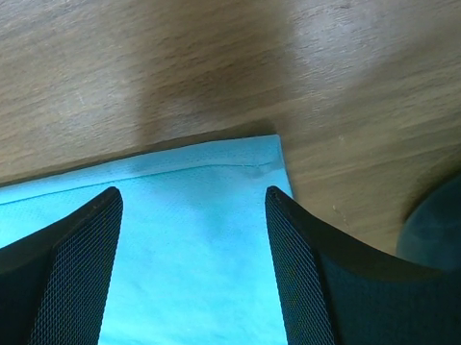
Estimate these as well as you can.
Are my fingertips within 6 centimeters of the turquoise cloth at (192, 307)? no
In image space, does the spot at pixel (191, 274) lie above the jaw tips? no
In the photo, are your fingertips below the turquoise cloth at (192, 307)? no
